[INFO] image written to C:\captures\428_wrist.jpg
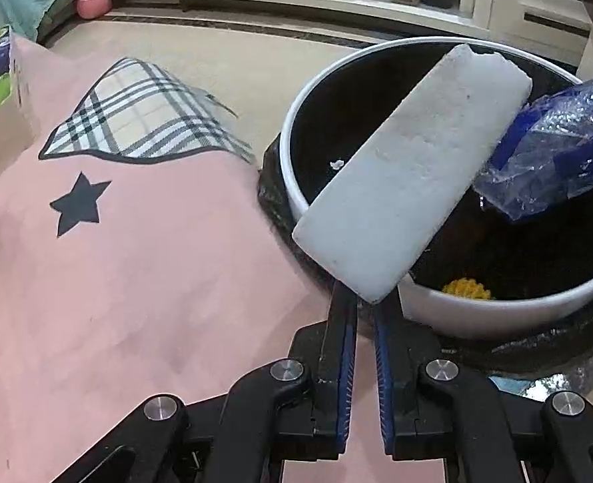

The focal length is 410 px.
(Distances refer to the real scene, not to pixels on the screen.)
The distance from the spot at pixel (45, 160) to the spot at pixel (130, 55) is 122 cm.
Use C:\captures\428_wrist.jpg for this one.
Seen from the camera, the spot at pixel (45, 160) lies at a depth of 25 cm.
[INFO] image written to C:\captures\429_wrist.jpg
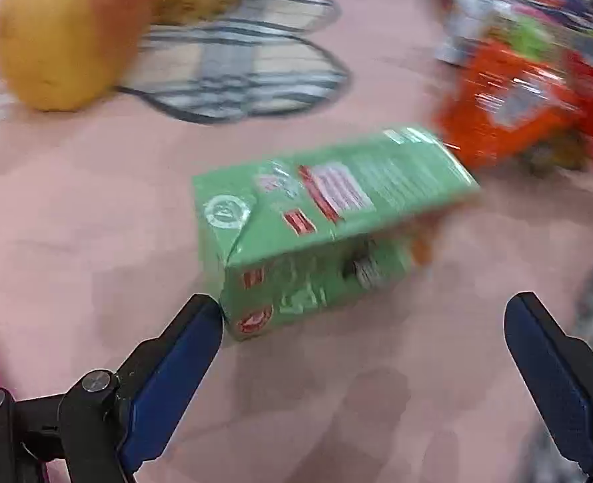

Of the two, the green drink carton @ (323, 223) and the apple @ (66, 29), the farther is the apple.
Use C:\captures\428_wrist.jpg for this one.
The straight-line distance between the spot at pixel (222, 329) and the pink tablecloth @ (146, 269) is 5 cm.
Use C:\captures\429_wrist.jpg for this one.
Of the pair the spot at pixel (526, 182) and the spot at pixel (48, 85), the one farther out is the spot at pixel (526, 182).
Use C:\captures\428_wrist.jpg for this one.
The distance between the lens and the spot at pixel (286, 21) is 121 cm.
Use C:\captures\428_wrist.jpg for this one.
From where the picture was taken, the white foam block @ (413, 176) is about 9 cm away.
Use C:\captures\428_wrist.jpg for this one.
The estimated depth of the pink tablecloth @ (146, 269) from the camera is 19 cm.
